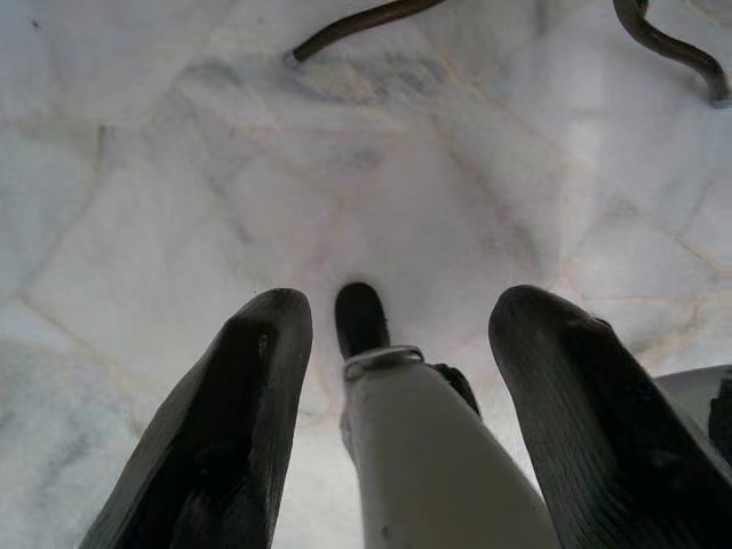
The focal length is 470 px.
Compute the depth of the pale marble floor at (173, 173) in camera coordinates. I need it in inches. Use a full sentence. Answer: The camera is separated from the pale marble floor at (173, 173) by 27.1 in.
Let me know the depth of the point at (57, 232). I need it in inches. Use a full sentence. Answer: Seen from the camera, the point at (57, 232) lies at a depth of 27.1 in.
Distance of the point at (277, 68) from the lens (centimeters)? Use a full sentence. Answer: The z-distance from the camera to the point at (277, 68) is 69.0 cm.
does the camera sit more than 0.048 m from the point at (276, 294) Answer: yes
